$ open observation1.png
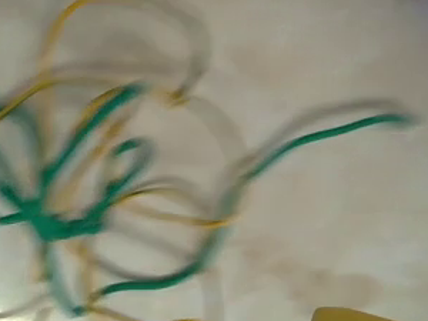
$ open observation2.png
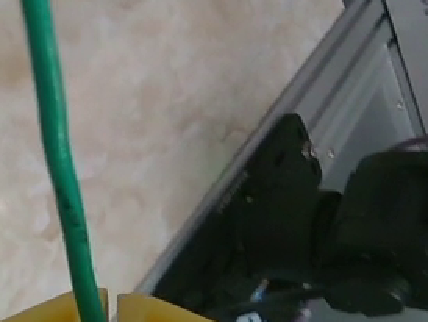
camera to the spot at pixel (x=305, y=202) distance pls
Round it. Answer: It's about 41cm away.
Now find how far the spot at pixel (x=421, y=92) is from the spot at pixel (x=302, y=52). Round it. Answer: approx 23cm
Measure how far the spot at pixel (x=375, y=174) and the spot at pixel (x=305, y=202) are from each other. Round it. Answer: roughly 5cm
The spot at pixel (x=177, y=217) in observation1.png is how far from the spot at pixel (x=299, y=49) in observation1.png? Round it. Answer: It comes to 8cm.
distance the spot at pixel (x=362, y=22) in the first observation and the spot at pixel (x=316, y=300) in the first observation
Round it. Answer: Estimated: 12cm.
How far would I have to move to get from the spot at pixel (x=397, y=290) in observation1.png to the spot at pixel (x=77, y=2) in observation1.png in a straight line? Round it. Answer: About 19cm apart.
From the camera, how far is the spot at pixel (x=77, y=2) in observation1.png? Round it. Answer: I'd estimate 17cm.
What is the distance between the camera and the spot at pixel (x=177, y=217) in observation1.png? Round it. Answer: 21cm from the camera.
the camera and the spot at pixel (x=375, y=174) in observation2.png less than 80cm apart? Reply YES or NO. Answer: YES
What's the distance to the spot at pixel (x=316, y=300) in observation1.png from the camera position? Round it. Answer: 25cm.
